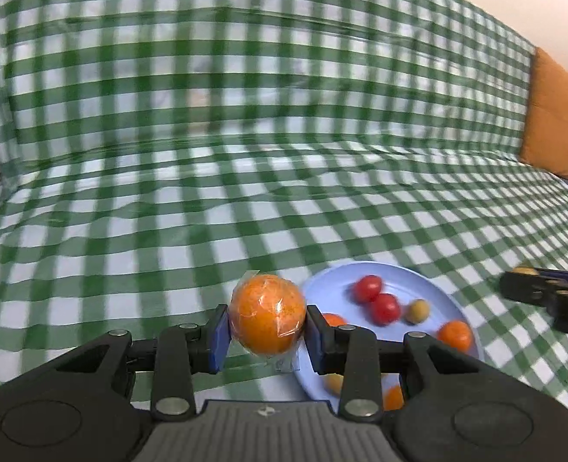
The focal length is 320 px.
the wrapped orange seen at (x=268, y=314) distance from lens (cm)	13.0
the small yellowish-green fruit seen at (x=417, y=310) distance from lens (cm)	30.6
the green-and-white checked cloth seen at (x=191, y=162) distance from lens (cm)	48.9
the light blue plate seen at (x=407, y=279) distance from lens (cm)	34.3
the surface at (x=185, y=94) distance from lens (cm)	48.8
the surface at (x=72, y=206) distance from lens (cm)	36.6
